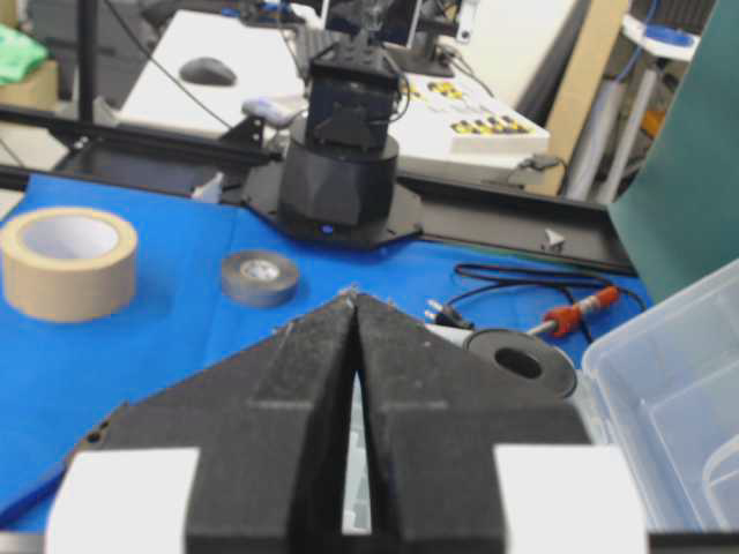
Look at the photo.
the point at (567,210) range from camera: 85 centimetres
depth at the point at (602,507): 8 centimetres
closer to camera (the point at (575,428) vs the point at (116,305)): The point at (575,428)
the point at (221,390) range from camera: 10 centimetres
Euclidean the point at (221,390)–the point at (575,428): 5 centimetres
